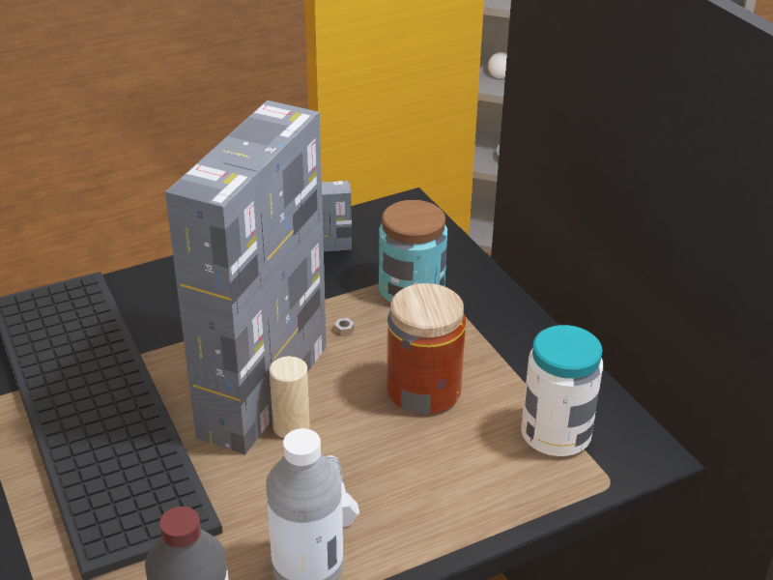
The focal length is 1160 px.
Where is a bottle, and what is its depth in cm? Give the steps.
Pixel: (304, 511)
Edge pixels: (268, 505), (341, 504)
Apparent size = √((341 − 268)² + (505 − 504)²) = 73 px
Physical size ≈ 6.2 cm
Distance from the camera = focal length × physical size ÷ apparent size = 1160 × 6.2 ÷ 73 = 98.5 cm
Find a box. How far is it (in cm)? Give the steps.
Pixel: (249, 268)
Edge pixels: (241, 123), (251, 446)
Apparent size = √((251 − 241)² + (446 − 123)²) = 323 px
Physical size ≈ 32.1 cm
Distance from the camera = focal length × physical size ÷ apparent size = 1160 × 32.1 ÷ 323 = 115.3 cm
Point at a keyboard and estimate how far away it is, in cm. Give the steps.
Pixel: (98, 422)
Edge pixels: (36, 440), (160, 398)
Apparent size = √((160 − 36)² + (440 − 398)²) = 131 px
Physical size ≈ 12.9 cm
Distance from the camera = focal length × physical size ÷ apparent size = 1160 × 12.9 ÷ 131 = 114.2 cm
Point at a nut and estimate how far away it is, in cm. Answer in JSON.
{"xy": [344, 327], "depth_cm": 131.4}
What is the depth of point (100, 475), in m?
1.105
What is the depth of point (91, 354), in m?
1.246
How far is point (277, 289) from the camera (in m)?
1.122
